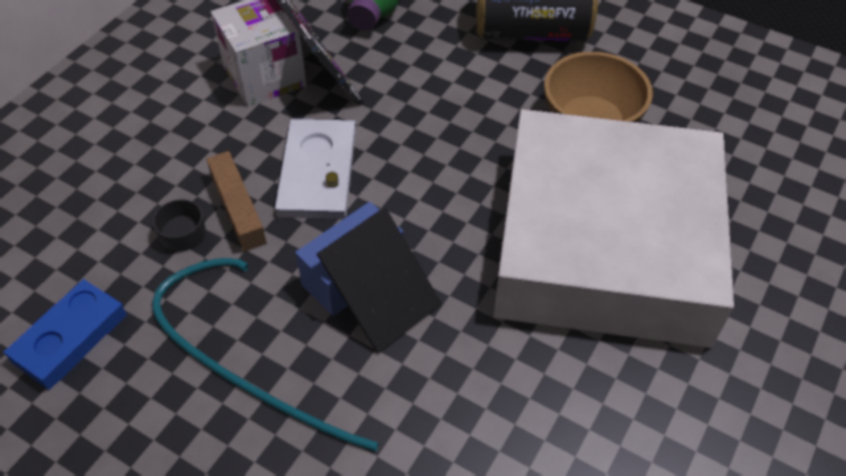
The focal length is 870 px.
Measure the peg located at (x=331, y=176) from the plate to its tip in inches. 0.4
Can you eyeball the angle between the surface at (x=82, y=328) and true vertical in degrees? 89
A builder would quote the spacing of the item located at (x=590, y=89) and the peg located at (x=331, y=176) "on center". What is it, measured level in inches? 9.6
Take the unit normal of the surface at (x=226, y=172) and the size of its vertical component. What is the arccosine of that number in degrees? 0
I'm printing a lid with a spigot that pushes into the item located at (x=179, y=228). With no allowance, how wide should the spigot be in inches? 1.5
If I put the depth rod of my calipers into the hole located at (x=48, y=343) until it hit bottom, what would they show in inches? 0.2
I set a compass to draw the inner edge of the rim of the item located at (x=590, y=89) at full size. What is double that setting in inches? 3.4
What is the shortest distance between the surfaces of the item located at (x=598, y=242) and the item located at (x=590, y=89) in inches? 0.2
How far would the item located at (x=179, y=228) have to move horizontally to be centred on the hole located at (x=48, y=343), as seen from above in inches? 5.4
